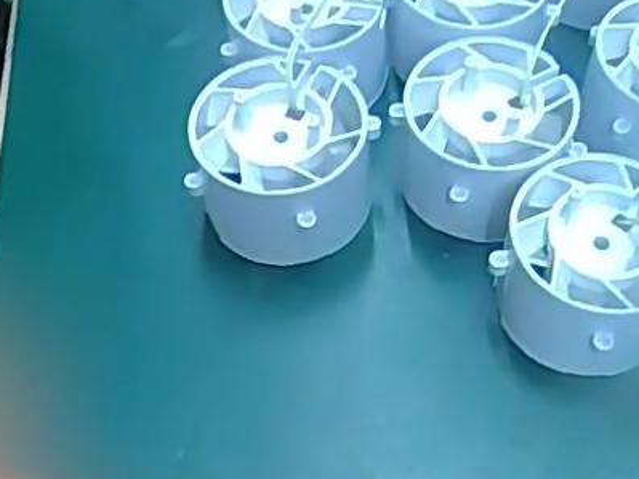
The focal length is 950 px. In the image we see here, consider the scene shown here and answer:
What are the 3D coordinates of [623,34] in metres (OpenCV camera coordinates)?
(0.091, -0.062, 0.280)

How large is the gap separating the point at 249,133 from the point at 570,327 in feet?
0.34

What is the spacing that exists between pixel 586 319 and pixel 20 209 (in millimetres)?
186

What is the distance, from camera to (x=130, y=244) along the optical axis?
1.024 ft

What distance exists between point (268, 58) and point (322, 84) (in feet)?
0.06

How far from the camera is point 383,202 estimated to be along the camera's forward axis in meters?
0.30

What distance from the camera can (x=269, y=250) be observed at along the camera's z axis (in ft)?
0.90

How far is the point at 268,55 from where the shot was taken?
0.28m

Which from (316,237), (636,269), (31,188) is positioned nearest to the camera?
(636,269)

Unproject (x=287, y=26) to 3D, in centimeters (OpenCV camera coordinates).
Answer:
(-0.9, -6.3, 28.5)

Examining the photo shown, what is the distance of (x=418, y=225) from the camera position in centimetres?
28.6

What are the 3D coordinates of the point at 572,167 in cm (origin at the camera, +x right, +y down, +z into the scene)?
(6.8, -1.9, 25.2)

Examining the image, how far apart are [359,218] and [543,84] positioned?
6.7 centimetres

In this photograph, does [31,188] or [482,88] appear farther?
[31,188]

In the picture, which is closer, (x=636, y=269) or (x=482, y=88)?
(x=636, y=269)

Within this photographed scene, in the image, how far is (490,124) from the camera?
0.27m

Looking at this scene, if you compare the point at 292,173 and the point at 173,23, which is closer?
the point at 292,173

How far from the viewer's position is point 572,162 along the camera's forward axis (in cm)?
25.1

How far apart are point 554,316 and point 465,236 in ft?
0.16

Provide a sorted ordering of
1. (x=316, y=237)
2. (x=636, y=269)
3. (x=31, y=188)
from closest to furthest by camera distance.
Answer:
(x=636, y=269) < (x=316, y=237) < (x=31, y=188)

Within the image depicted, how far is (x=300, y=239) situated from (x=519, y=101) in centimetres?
7.4

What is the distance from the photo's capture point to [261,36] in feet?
0.94

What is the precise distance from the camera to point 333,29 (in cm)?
28.3
